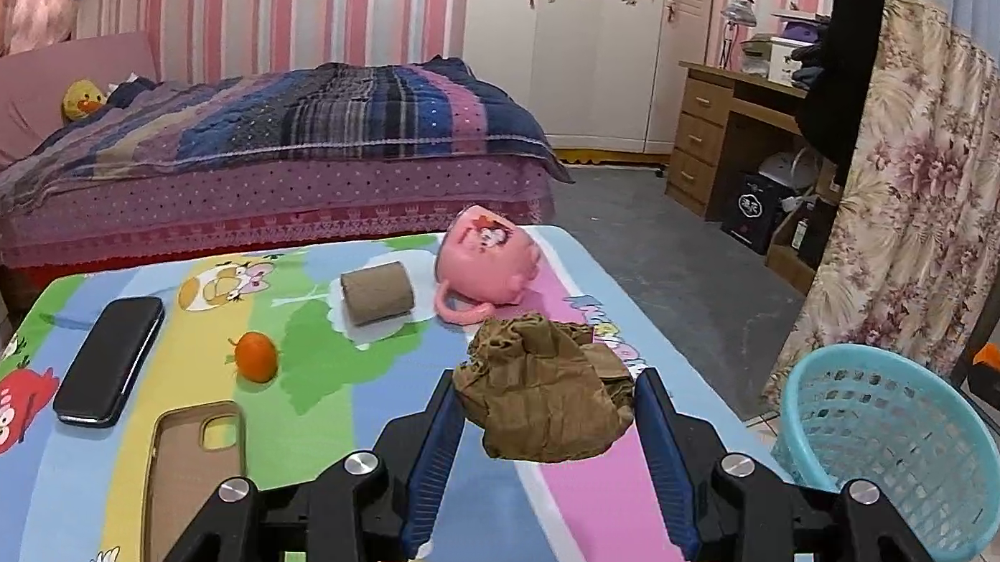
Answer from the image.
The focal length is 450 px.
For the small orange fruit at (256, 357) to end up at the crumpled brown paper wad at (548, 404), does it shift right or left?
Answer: Right.
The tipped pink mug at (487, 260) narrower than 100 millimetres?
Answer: Yes.
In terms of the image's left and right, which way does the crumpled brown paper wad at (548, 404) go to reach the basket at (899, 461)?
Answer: Right.
